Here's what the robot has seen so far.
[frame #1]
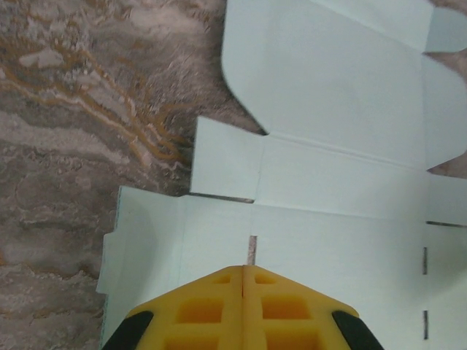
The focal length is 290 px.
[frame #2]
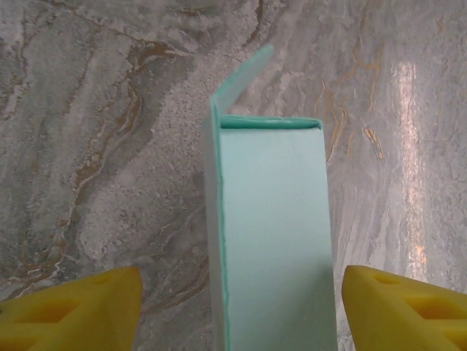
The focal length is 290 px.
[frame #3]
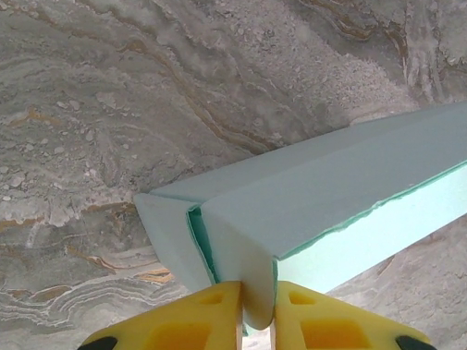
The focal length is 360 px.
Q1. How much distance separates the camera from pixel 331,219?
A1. I'd say 86 mm.

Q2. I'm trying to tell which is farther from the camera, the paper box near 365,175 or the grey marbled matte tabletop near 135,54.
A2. The grey marbled matte tabletop.

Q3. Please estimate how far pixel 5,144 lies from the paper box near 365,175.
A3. About 160 mm, straight-line.

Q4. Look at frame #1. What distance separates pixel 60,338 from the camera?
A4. Pixel 60,338 sits about 120 mm away.

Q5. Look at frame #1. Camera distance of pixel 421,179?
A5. 222 mm or so.

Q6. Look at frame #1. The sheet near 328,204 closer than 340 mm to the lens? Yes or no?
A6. yes

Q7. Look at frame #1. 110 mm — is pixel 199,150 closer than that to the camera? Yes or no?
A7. no

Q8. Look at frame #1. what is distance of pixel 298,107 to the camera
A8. I'd estimate 181 mm.

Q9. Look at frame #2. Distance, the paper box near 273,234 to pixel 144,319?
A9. My estimate is 160 mm.

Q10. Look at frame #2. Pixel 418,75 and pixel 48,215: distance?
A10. Looks like 286 mm.

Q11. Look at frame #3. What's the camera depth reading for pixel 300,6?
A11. That's 243 mm.

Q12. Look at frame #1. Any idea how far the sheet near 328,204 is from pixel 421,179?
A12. It's about 95 mm.

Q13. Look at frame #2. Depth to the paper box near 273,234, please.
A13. It's 95 mm away.

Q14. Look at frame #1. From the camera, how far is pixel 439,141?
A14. The camera is 236 mm from pixel 439,141.

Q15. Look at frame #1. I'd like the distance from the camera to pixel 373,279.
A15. Maybe 192 mm.

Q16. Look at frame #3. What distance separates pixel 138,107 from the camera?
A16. The camera is 197 mm from pixel 138,107.

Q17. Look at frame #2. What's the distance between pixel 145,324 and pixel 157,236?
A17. It comes to 64 mm.

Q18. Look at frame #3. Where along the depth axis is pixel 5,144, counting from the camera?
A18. Somewhere near 172 mm.

